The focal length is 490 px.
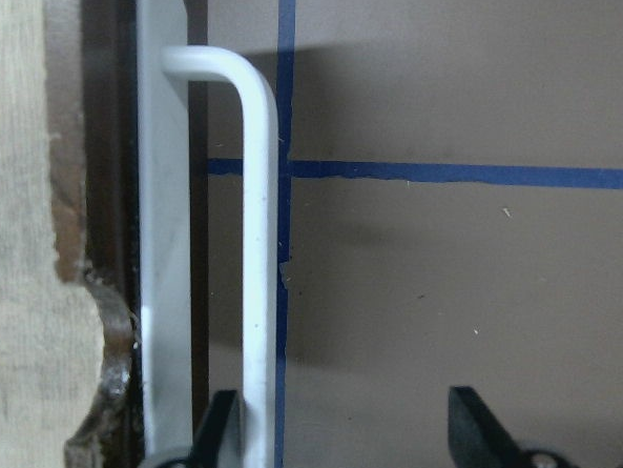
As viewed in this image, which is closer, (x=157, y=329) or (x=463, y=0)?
(x=157, y=329)

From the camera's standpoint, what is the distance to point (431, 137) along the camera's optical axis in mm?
259

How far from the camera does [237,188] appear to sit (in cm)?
29.0

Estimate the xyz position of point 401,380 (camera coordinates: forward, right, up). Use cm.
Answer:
(27.5, 5.1, -8.2)

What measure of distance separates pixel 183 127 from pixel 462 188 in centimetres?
16.3

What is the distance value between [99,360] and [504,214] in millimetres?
202

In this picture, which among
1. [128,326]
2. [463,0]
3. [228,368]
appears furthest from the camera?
[228,368]

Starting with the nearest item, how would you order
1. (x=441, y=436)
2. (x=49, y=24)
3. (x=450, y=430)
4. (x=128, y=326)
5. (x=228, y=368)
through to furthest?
(x=49, y=24) < (x=128, y=326) < (x=450, y=430) < (x=441, y=436) < (x=228, y=368)

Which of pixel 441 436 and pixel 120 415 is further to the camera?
pixel 441 436

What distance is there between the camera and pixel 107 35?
4.50 inches

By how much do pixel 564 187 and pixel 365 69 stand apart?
11.9 centimetres

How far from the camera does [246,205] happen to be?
13.7 cm

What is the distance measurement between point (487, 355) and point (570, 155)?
0.365 feet

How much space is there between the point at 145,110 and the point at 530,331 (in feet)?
0.719

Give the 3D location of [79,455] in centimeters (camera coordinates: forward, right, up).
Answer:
(12.0, -5.8, -5.5)

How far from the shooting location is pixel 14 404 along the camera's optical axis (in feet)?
0.640

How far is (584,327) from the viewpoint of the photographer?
0.816 feet

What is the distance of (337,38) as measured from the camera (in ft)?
0.876

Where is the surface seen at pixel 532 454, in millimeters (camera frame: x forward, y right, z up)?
(110, 50, -50)

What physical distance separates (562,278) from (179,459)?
0.211 meters

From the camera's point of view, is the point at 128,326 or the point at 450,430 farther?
the point at 450,430

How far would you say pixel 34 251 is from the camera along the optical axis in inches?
7.32

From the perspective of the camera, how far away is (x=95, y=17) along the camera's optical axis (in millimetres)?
110
